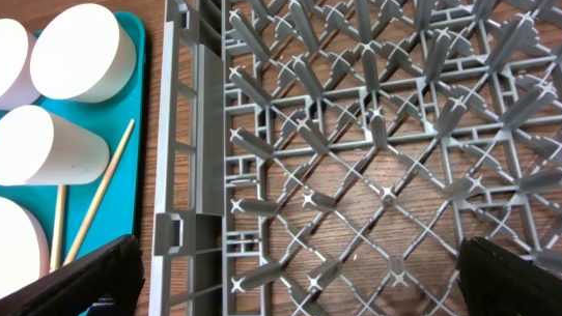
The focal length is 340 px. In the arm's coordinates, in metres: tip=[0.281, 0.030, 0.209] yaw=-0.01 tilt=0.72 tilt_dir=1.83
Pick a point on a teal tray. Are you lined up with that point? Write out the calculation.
Teal tray: pixel (104, 117)
Spot straight below the gripper: (356, 232)
Gap right in the image: about -0.297 m
Gap up in the image: about 0.128 m
Image right, in the arm's axes = (cos(yaw), sin(yaw)) = (cos(-0.01), sin(-0.01)) = (1.000, -0.010)
Image up, in the arm's axes = (-sin(yaw), cos(yaw)) = (0.010, 1.000)
Move = gap right * image right + gap up * image up = -0.297 * (1.000, -0.010) + 0.128 * (0.010, 1.000) = (-0.296, 0.131) m
Target = tip + move = (0.281, 0.030) + (-0.296, 0.131) = (-0.015, 0.161) m
Length of the move = sqrt((-0.296)^2 + 0.131^2) = 0.324 m
Lined up (within 0.02 m)? 0.324 >= 0.02, so no
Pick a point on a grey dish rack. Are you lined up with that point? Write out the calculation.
Grey dish rack: pixel (466, 81)
Spot straight below the gripper: (356, 232)
Gap right in the image: about 0.104 m
Gap up in the image: about 0.133 m
Image right, in the arm's axes = (cos(yaw), sin(yaw)) = (cos(-0.01), sin(-0.01)) = (1.000, -0.010)
Image up, in the arm's axes = (-sin(yaw), cos(yaw)) = (0.010, 1.000)
Move = gap right * image right + gap up * image up = 0.104 * (1.000, -0.010) + 0.133 * (0.010, 1.000) = (0.105, 0.132) m
Target = tip + move = (0.281, 0.030) + (0.105, 0.132) = (0.386, 0.162) m
Length of the move = sqrt(0.105^2 + 0.132^2) = 0.169 m
Lined up (within 0.02 m)? 0.169 >= 0.02, so no
